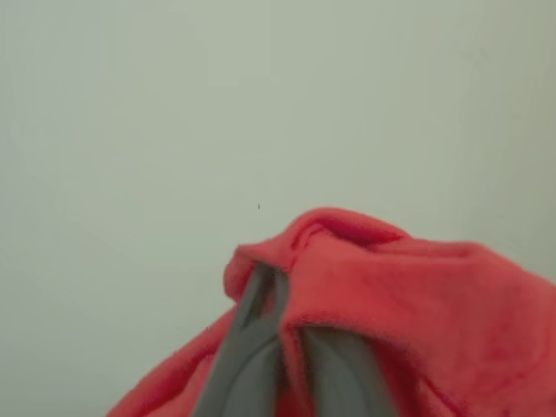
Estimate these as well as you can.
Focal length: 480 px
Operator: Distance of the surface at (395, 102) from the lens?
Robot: 791 millimeters.
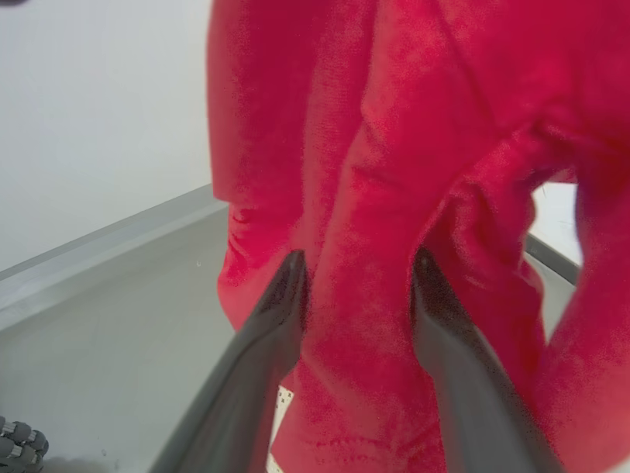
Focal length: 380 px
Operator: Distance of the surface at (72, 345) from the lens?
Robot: 642 millimeters.
